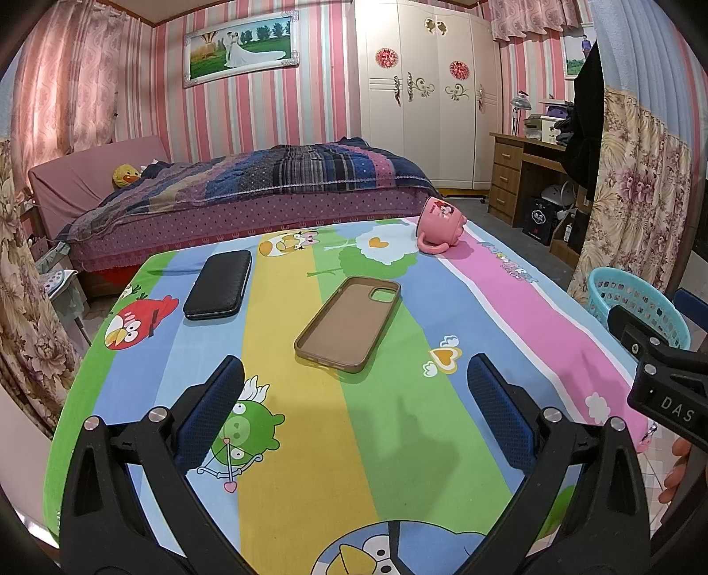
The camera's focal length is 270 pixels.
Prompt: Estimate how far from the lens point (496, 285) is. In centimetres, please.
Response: 34.6 centimetres.

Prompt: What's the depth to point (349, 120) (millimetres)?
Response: 2651 millimetres.

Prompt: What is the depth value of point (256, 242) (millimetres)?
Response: 472 millimetres.

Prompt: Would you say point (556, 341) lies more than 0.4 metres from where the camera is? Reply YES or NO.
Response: NO.

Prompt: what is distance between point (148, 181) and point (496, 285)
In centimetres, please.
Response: 238.2 centimetres.

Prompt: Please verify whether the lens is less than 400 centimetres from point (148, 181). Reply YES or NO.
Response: YES.

